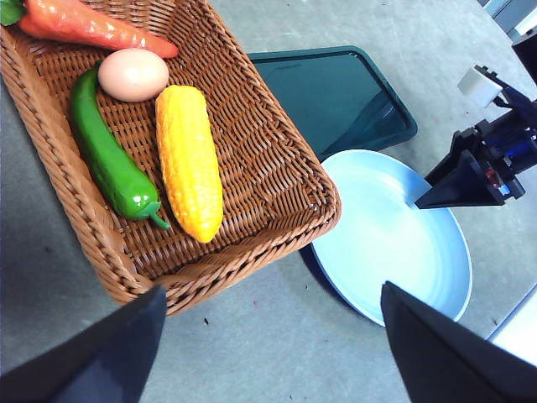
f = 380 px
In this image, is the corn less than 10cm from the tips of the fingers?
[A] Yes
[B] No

[B]

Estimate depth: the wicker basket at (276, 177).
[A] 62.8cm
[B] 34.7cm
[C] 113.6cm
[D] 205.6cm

[B]

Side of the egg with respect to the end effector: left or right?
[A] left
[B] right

[A]

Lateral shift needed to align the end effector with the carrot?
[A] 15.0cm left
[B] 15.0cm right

[A]

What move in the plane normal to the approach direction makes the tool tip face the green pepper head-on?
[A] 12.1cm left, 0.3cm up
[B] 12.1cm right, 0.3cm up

[A]

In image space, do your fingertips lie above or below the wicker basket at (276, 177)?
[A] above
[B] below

[B]

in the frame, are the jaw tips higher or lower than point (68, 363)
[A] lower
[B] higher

[B]

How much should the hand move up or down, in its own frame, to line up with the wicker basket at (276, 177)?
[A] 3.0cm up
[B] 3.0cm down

[B]

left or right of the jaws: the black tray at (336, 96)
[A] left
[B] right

[B]

